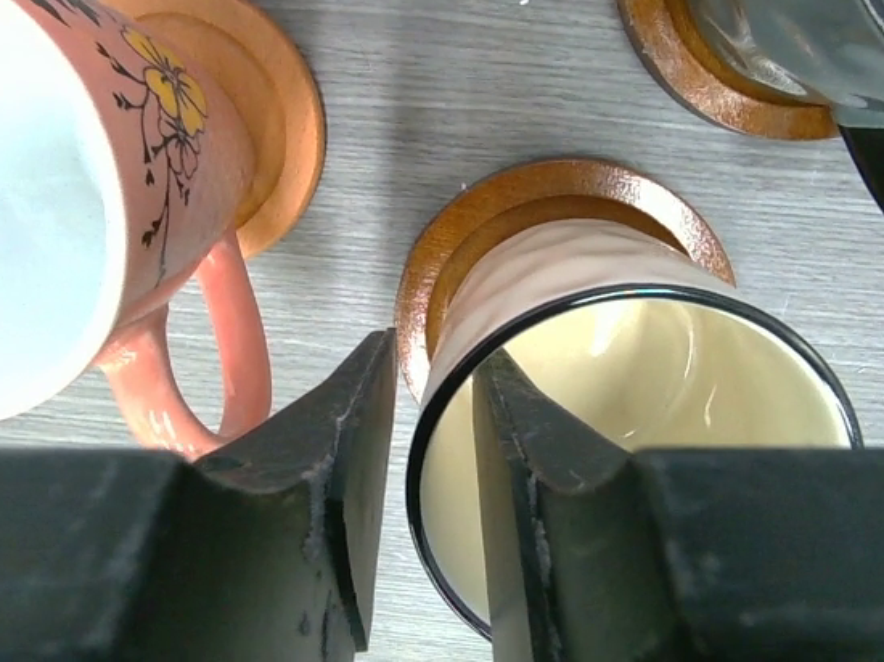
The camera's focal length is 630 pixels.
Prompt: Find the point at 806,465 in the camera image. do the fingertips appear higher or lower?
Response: higher

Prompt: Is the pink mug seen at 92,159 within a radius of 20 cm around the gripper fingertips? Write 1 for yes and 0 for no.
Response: 1

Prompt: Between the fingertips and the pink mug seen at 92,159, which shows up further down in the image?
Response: the fingertips

